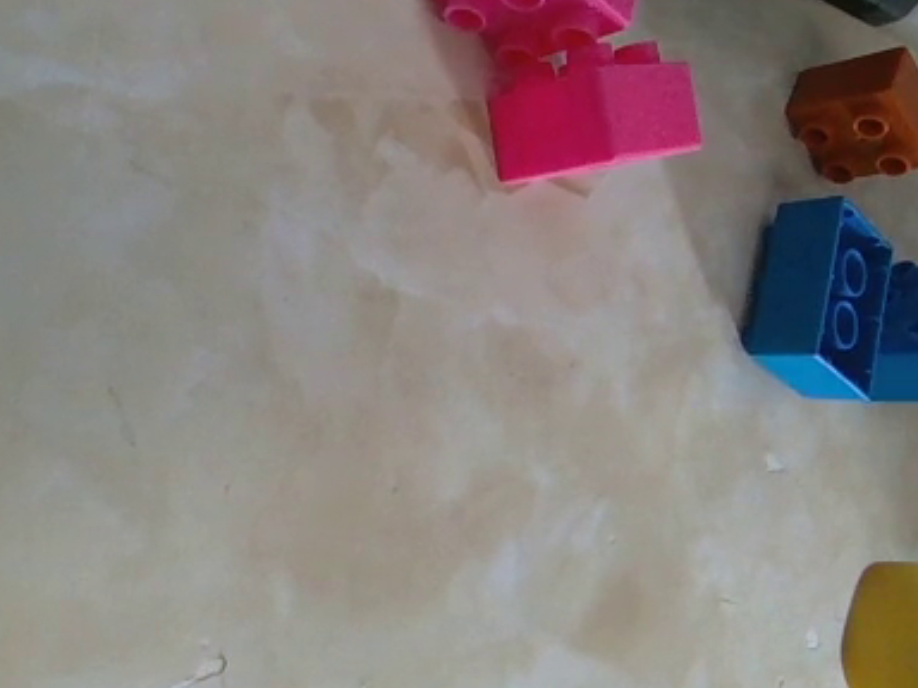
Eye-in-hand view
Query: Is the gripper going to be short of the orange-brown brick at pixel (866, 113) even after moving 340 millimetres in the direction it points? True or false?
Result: false
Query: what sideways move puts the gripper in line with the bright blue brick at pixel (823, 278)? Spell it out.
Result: right one hundred nineteen millimetres
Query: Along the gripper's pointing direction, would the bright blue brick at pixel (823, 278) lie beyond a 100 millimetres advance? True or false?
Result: true
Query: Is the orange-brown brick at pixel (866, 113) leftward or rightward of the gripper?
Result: right
